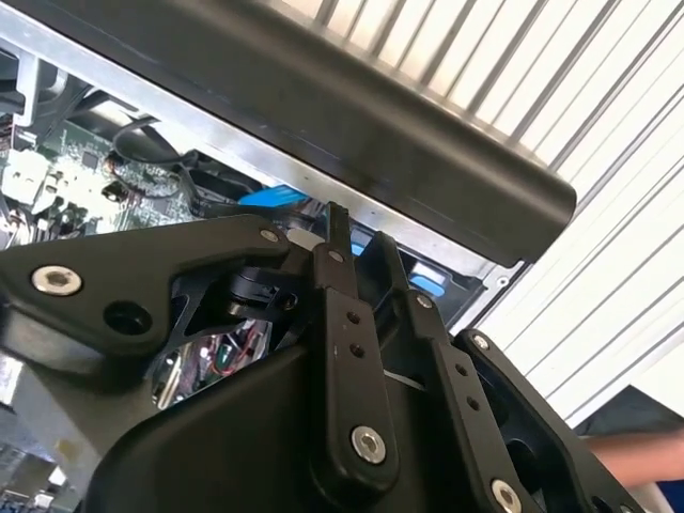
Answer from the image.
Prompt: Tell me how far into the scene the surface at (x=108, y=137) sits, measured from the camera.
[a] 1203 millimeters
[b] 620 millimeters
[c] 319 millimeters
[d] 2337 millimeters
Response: c

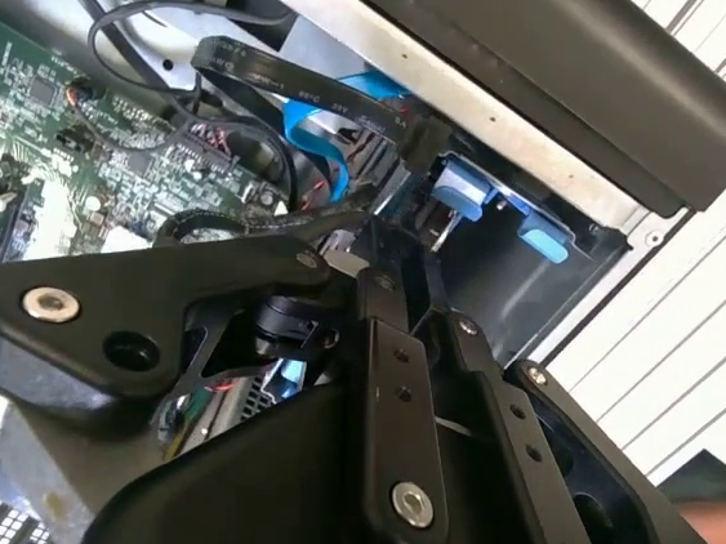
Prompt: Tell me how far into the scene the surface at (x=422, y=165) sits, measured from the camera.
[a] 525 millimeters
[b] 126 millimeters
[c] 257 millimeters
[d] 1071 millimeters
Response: b

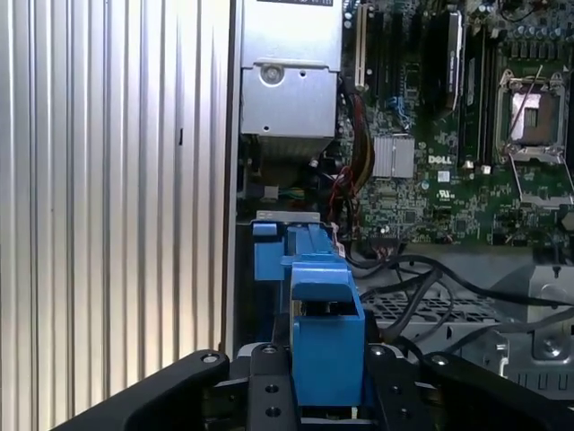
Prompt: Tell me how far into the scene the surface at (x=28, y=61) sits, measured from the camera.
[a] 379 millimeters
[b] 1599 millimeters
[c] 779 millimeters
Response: a

